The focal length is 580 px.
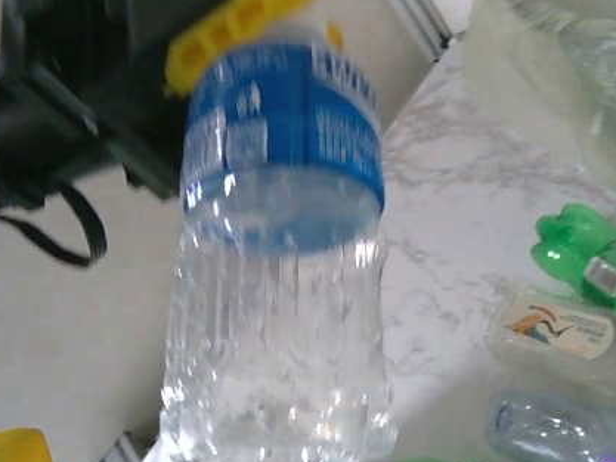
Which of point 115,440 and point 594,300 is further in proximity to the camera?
point 115,440

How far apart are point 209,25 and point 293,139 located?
5.5 cm

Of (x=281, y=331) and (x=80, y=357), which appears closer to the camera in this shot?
(x=281, y=331)

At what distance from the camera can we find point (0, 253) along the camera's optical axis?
0.64 meters

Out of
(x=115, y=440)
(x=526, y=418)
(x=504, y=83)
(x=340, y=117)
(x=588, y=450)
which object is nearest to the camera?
(x=340, y=117)

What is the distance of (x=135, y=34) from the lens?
0.18 m

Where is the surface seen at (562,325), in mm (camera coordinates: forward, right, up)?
(392, 176, -65)

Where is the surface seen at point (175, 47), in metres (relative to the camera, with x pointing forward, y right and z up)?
(0.184, -0.041, 0.057)

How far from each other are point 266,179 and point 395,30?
0.80 meters

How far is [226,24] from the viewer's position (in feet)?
0.62

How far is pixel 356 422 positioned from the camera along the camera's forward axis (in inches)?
5.75

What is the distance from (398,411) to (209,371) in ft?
1.32

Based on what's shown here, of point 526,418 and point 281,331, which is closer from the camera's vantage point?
point 281,331

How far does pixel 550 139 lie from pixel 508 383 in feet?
0.87

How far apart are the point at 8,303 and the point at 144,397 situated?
0.700 ft

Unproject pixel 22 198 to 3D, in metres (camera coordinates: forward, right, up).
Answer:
(0.231, -0.111, 0.013)

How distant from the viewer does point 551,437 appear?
368 mm

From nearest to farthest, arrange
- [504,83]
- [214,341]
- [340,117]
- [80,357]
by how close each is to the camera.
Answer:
[214,341], [340,117], [504,83], [80,357]

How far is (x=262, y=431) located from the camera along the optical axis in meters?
0.15

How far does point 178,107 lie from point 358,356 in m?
0.12

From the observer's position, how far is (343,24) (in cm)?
83.1

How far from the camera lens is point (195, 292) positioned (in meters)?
0.15

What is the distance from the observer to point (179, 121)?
0.23m
